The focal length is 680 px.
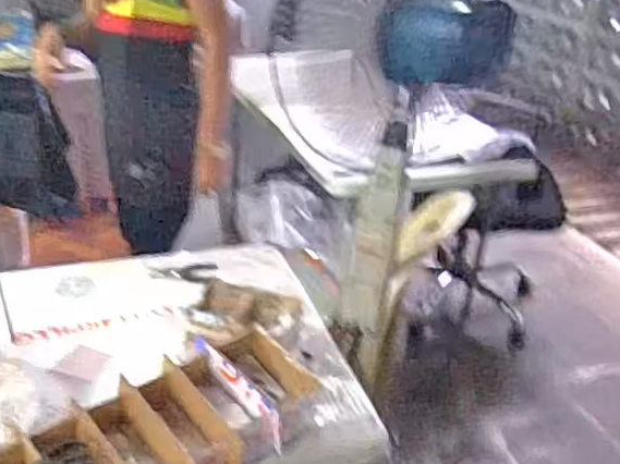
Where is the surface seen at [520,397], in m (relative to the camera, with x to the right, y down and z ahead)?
(0.773, 0.626, 2.608)

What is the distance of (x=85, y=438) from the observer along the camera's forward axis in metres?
0.878

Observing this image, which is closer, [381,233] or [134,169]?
[381,233]

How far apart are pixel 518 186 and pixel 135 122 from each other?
1162mm

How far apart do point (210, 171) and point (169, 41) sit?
0.333 metres

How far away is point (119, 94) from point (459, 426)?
144.1cm

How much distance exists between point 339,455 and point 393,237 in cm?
41.3

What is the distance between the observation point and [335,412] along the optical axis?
3.318 ft

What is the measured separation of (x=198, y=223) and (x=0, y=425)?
40.38 inches

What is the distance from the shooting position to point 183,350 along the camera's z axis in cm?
112.7

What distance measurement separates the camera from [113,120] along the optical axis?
1810 mm

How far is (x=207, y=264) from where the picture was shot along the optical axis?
140.6cm

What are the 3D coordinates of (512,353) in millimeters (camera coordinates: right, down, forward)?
(767, 479, 2708)

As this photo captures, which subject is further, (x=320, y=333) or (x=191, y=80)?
(x=191, y=80)

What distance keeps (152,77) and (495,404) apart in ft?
5.745

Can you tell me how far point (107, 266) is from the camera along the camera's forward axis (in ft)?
4.717

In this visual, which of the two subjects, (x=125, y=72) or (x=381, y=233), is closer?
(x=381, y=233)

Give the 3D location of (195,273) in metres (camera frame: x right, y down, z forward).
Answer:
(-0.242, 0.090, 1.405)

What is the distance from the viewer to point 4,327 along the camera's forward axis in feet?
3.226

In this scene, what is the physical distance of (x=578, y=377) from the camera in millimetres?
2546

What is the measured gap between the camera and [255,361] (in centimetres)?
105.7
